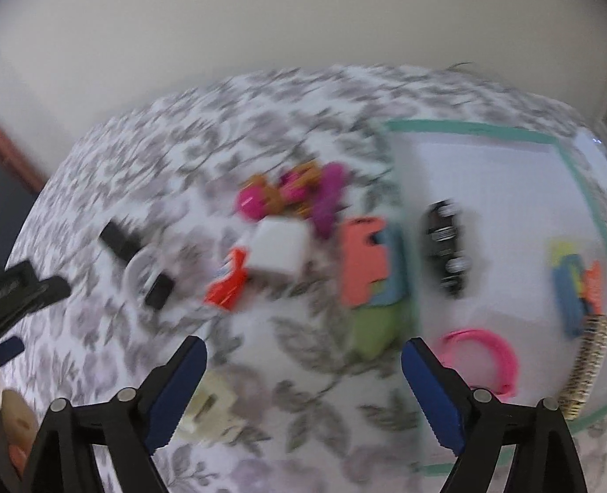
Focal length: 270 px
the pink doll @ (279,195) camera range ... 22.5 centimetres.
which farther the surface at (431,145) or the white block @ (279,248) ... The surface at (431,145).
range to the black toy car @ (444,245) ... 16.4 centimetres.
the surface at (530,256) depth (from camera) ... 17.1 centimetres.
